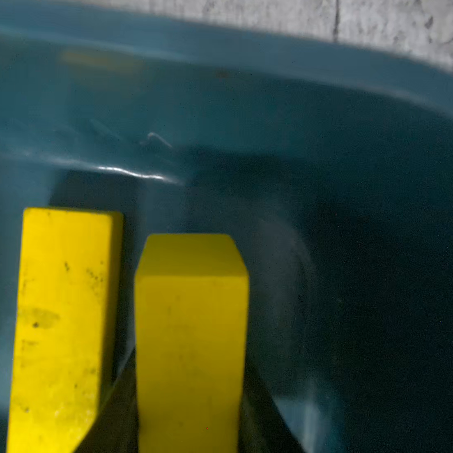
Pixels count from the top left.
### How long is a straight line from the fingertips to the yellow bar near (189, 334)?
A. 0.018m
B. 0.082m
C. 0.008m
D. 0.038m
D

